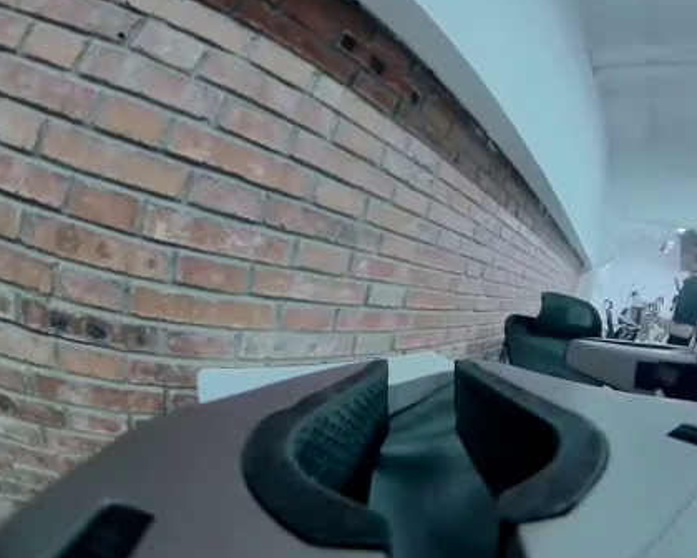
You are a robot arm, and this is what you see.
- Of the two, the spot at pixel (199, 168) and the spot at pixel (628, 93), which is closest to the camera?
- The spot at pixel (199, 168)
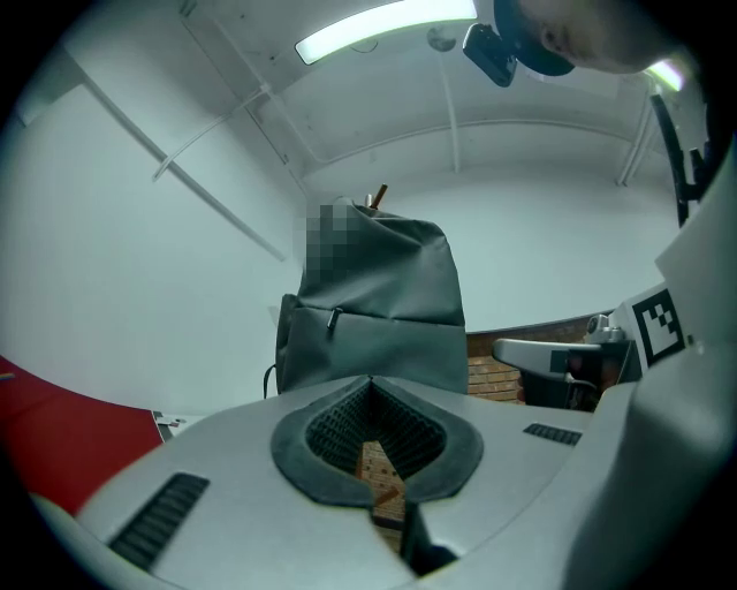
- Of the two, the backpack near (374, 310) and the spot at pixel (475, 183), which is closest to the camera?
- The backpack near (374, 310)
